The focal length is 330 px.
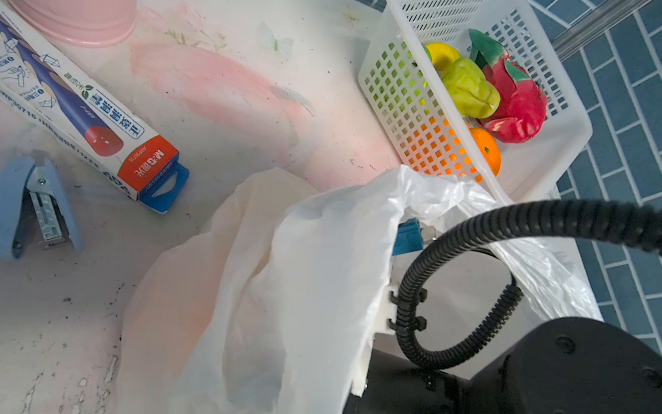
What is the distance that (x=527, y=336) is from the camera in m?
0.114

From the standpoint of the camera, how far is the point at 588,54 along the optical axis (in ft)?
2.358

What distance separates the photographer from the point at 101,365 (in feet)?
0.667

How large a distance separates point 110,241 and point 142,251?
22 millimetres

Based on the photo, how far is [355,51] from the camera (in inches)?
18.63

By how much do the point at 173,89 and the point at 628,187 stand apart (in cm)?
76.6

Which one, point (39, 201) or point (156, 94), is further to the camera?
point (156, 94)

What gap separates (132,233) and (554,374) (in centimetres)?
26.2

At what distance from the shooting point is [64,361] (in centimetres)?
19.4

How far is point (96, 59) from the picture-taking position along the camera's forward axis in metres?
0.276

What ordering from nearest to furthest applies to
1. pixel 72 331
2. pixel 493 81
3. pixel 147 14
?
1. pixel 72 331
2. pixel 147 14
3. pixel 493 81

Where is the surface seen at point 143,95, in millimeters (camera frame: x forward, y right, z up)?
(287, -161, 86)

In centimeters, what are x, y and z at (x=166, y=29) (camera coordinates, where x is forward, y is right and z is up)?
(32.4, -15.6, 15.3)

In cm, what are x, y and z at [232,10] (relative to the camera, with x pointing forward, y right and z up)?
(38.0, -10.8, 19.5)

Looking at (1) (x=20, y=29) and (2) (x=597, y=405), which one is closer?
(2) (x=597, y=405)

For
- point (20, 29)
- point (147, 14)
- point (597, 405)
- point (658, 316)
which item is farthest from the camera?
point (658, 316)

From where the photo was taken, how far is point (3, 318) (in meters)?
0.186

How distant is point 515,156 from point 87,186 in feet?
1.827

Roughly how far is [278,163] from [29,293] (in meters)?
0.218

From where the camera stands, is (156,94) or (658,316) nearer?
(156,94)

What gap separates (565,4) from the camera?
0.659 metres

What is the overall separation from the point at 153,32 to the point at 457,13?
1.353 feet

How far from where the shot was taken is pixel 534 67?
56.6 cm
